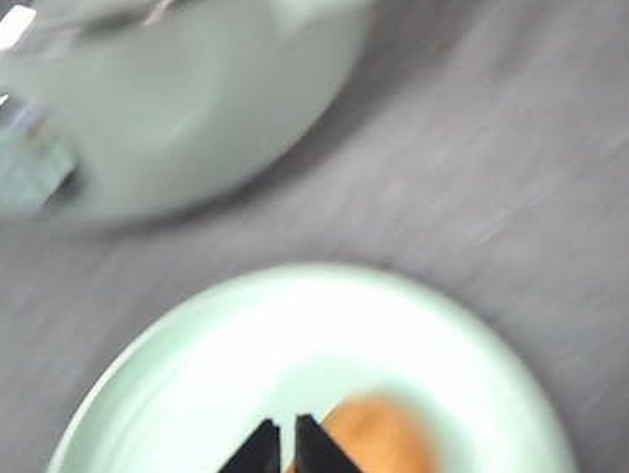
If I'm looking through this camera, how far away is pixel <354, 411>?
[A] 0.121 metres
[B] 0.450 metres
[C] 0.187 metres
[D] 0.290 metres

D

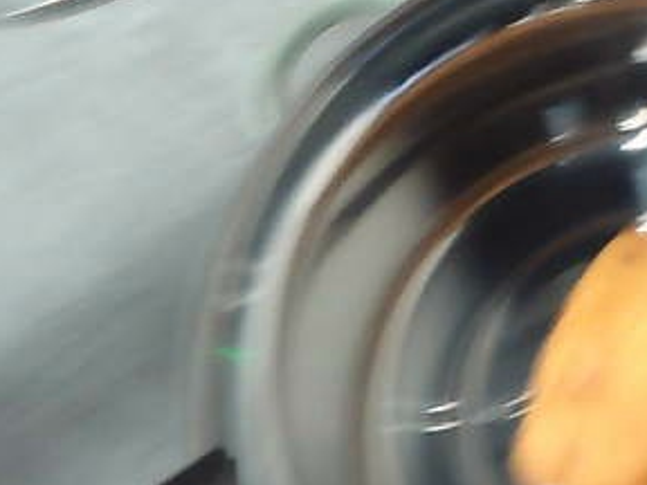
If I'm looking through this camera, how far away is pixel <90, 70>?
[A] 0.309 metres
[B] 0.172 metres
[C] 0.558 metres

C

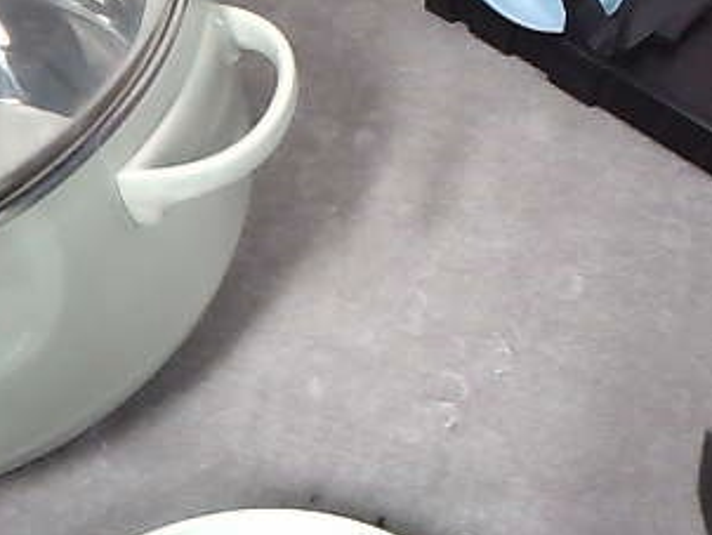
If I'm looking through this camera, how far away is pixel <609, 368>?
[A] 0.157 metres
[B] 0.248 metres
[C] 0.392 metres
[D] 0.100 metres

C

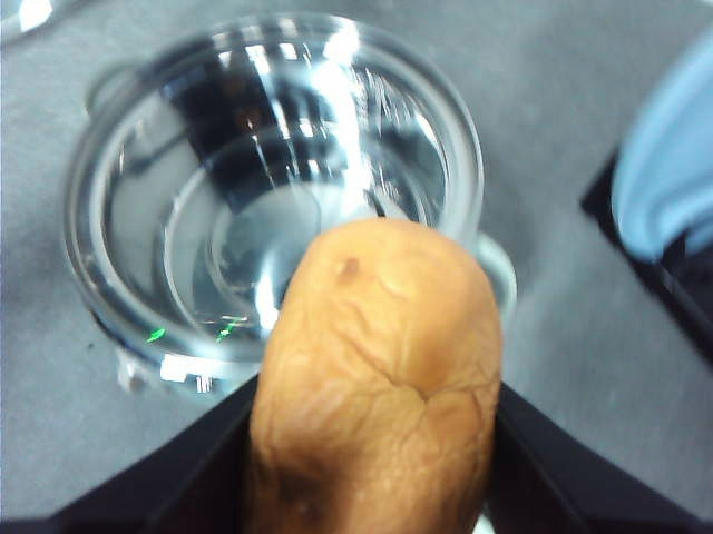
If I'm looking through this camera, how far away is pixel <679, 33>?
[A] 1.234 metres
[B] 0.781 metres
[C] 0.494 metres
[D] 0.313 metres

C

